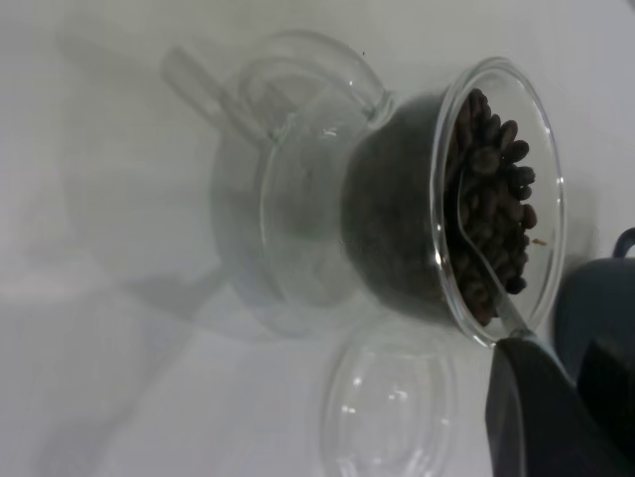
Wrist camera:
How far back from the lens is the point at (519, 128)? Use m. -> 0.216m.
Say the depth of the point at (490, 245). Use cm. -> 20.0cm.
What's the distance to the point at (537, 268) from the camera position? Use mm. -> 220mm.
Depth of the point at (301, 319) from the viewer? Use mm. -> 237mm.
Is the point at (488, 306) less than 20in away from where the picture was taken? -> Yes.
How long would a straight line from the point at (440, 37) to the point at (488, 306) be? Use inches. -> 7.1in.
